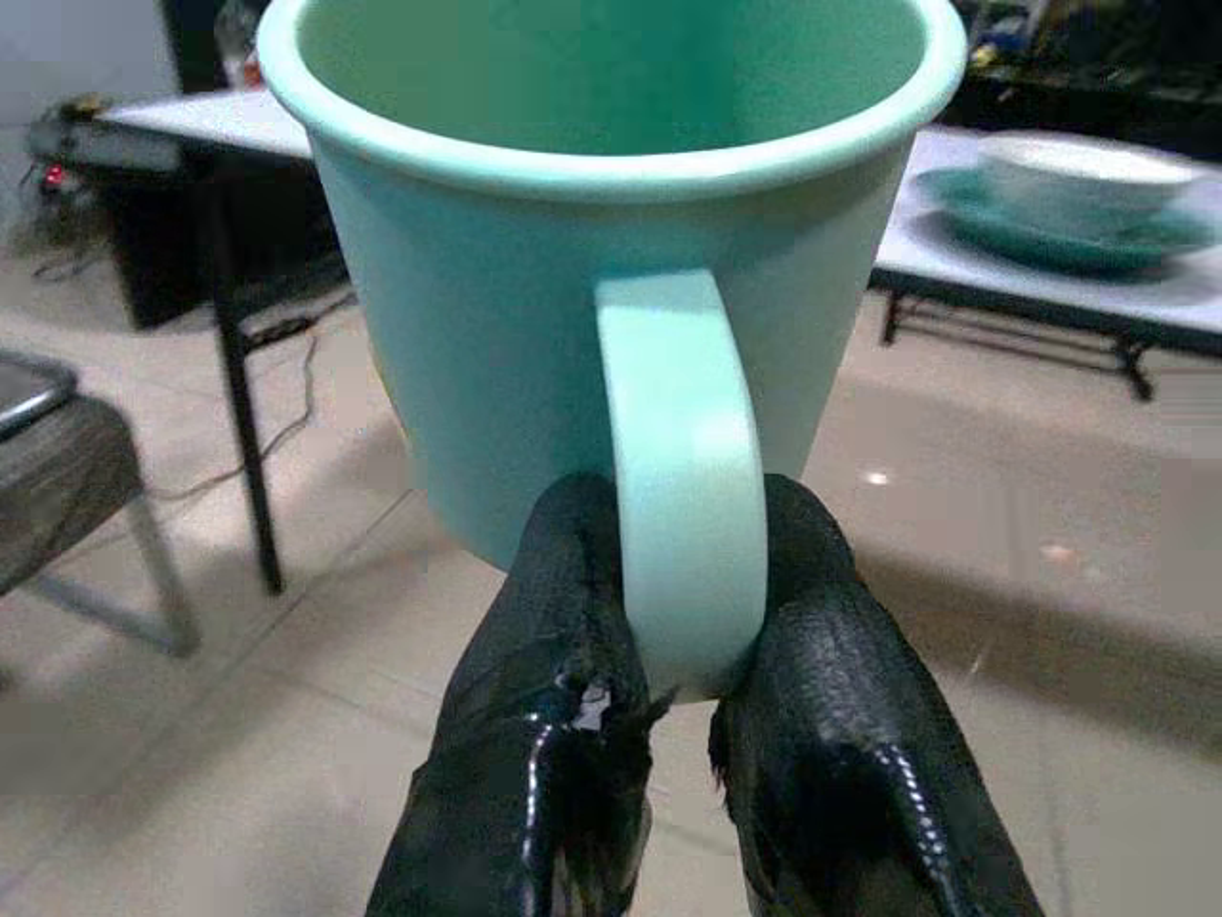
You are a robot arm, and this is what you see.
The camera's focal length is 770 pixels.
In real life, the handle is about 4.0 centimeters long.
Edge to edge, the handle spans 1.2 centimeters.
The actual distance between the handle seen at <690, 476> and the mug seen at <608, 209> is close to 2.6 centimeters.
